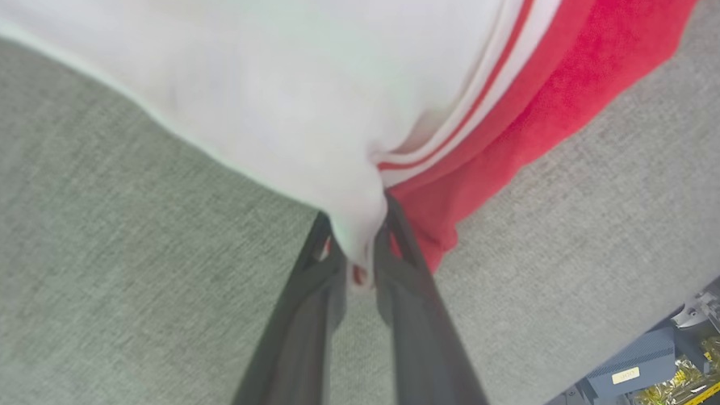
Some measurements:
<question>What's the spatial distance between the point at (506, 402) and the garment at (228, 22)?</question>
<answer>6.6 inches</answer>
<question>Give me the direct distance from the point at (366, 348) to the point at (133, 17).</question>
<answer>4.5 inches</answer>
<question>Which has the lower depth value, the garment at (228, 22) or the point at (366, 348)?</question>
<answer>the garment at (228, 22)</answer>
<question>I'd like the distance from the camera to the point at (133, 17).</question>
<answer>3.3 inches</answer>
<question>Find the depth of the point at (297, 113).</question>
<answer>3.8 inches</answer>
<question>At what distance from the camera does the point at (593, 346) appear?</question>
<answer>5.9 inches</answer>
